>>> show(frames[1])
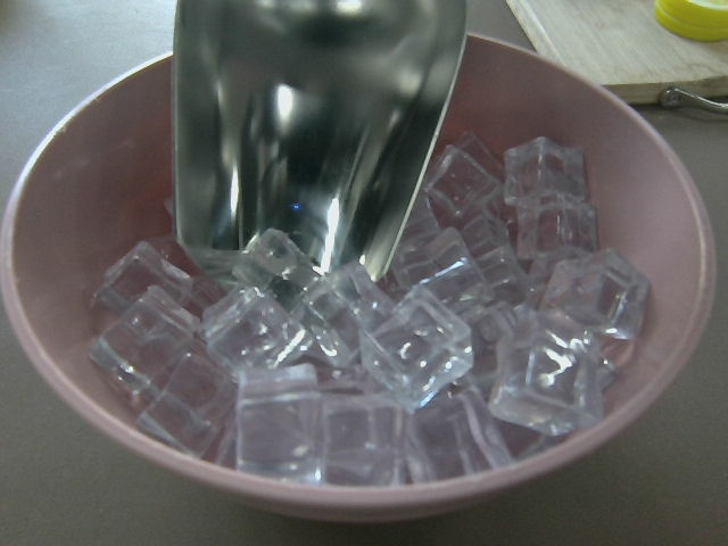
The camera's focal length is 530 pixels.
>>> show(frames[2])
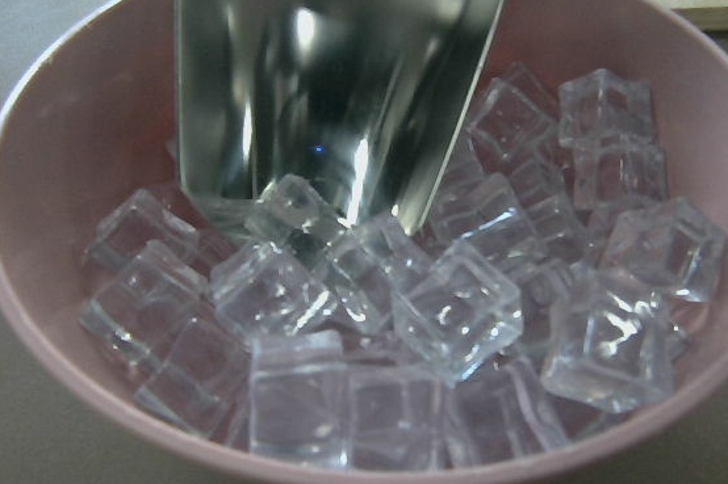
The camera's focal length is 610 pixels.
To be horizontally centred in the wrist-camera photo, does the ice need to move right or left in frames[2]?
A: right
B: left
B
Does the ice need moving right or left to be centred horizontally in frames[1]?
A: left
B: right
A
